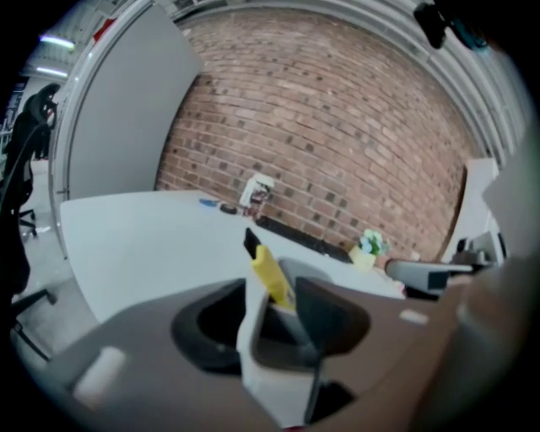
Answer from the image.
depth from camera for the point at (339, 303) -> It's roughly 50 mm from the lens.
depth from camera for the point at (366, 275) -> It's roughly 417 mm from the lens.
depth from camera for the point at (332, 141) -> It's roughly 506 mm from the lens.
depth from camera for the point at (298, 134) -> It's roughly 518 mm from the lens.
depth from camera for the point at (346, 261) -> It's roughly 446 mm from the lens.
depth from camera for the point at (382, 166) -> It's roughly 493 mm from the lens.
